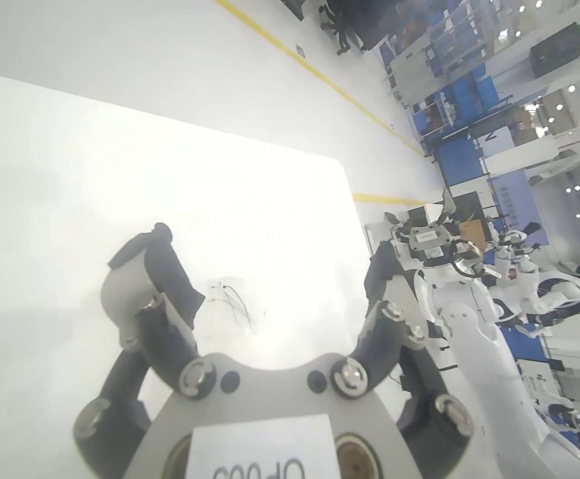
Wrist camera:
Find the depth of pixel x=317, y=96. -> 2.216m
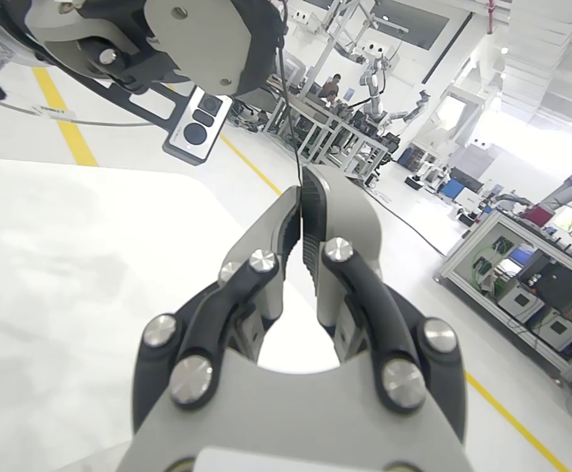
Find the depth of pixel x=199, y=119. -> 0.223m
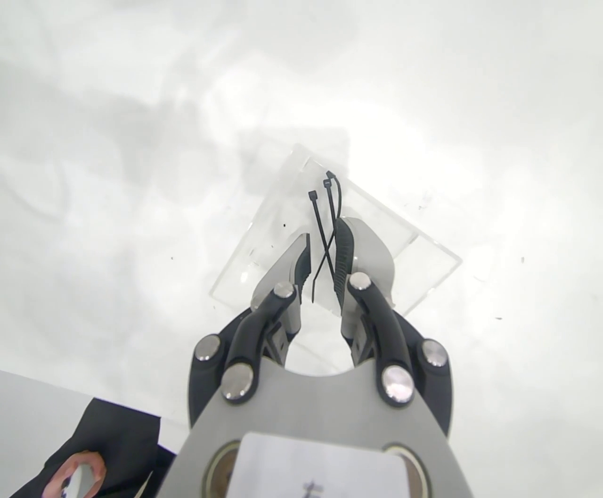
Find the depth of pixel x=487, y=123. -> 0.116m
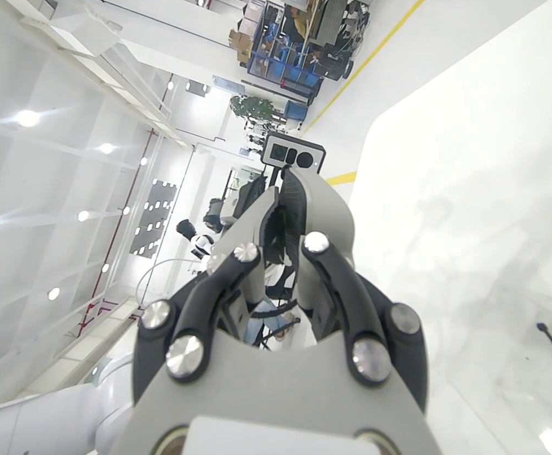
Find the depth of the ribbed black strip at x=292, y=190. -> 0.117m
